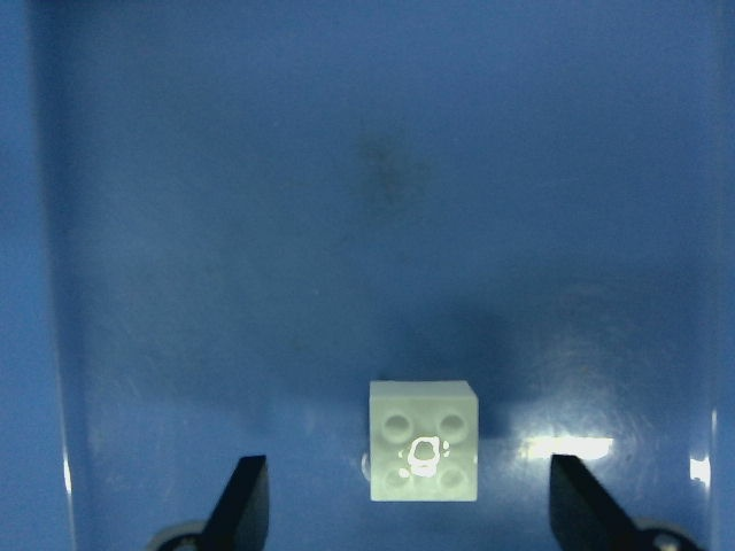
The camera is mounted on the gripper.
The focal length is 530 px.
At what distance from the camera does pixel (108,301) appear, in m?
0.184 metres

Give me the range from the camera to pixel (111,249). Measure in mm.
183 millimetres

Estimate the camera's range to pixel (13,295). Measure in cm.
16.3 centimetres

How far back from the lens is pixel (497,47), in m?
0.177 metres

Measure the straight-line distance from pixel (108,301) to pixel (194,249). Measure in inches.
1.4 inches

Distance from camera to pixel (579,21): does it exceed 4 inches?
yes

